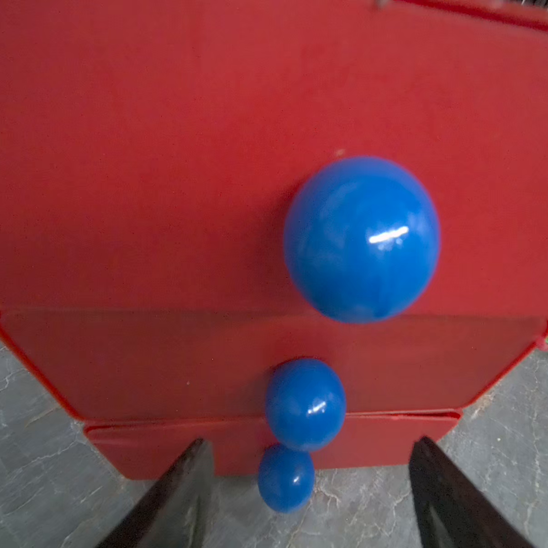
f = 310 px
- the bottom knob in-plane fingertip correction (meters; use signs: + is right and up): -0.01, -0.06
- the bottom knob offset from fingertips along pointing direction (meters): 0.03
